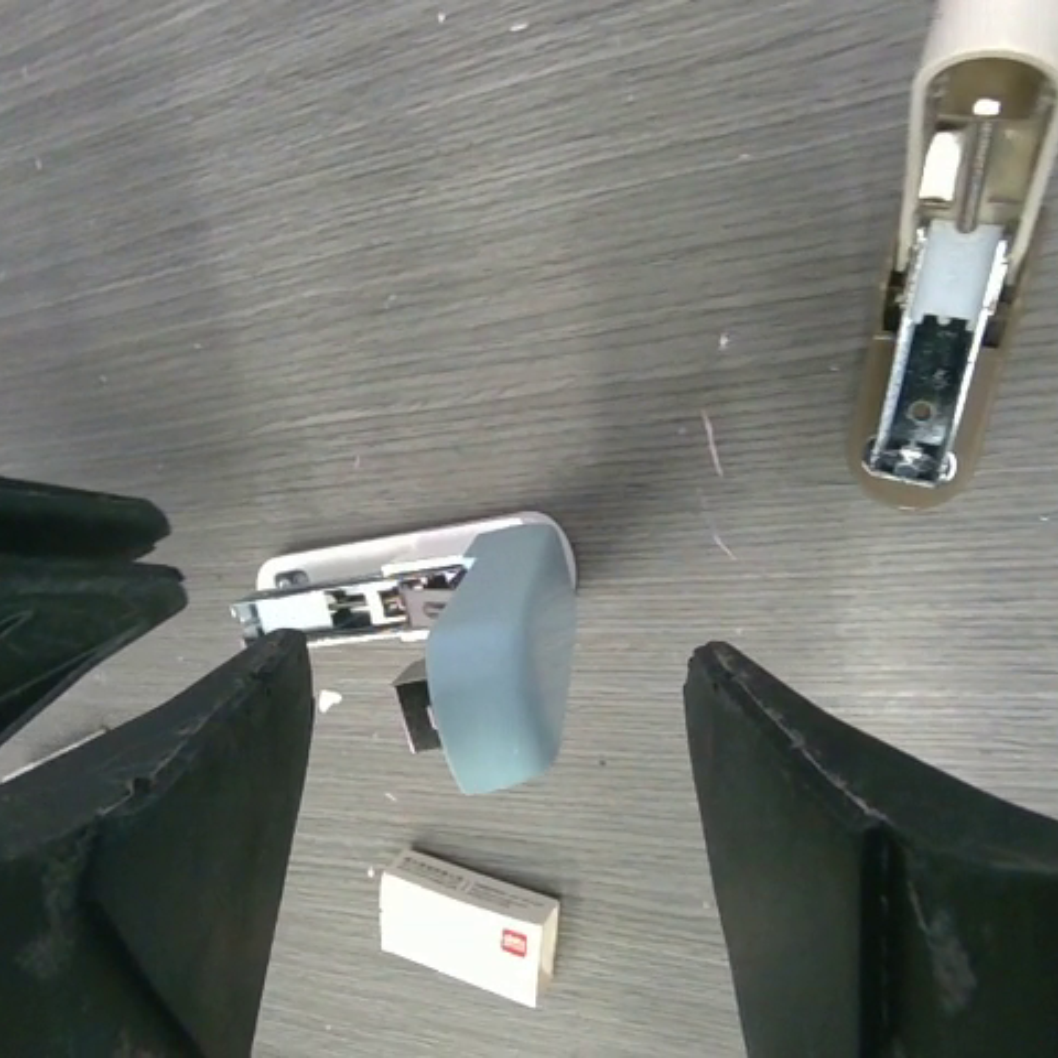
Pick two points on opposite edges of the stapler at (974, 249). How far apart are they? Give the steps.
Real size ≈ 2.5 cm
Opposite edges: (898, 235), (1030, 260)
Size in the image = √((1030 - 898)² + (260 - 235)²) = 134 px
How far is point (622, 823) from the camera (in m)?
0.275
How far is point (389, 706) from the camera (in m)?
0.302
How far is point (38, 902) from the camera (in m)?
0.063
